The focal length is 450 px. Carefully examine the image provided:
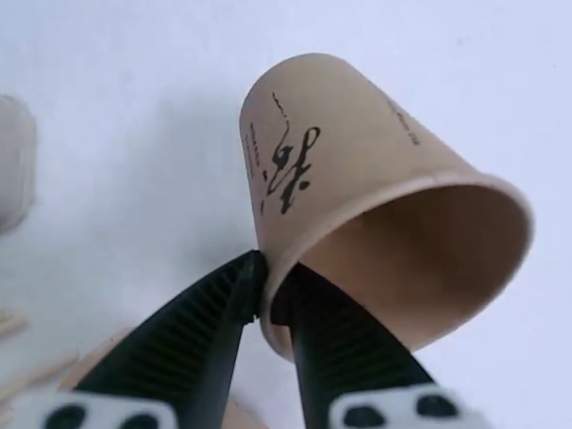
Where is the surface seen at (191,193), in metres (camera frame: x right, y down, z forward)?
(-0.052, -0.011, 0.246)

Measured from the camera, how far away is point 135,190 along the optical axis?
245mm

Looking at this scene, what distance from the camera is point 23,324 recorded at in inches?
9.19

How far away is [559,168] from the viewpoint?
0.841 feet

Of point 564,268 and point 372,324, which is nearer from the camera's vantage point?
point 372,324

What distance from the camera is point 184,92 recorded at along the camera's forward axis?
25.3cm

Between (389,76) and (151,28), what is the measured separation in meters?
0.139

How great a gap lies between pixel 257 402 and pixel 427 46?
22.2 centimetres

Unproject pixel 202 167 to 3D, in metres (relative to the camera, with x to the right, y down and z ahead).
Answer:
(-0.046, -0.026, 0.248)

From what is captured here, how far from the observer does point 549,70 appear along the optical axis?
0.263 metres

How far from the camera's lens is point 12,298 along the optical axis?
0.235 metres

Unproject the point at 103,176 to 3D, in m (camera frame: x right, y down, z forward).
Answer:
(-0.099, -0.020, 0.245)

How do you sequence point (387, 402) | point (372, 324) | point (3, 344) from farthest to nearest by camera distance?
1. point (3, 344)
2. point (372, 324)
3. point (387, 402)

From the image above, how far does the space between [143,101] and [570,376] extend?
280mm

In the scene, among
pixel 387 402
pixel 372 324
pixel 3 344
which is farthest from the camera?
pixel 3 344

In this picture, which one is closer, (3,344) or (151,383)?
(151,383)

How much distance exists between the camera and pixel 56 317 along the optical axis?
0.235 m

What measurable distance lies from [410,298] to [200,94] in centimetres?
16.3

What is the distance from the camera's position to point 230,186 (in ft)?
0.810

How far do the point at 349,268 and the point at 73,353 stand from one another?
154 mm

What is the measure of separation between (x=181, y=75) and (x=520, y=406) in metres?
0.260

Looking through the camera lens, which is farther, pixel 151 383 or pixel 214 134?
pixel 214 134

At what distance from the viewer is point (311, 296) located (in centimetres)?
11.6
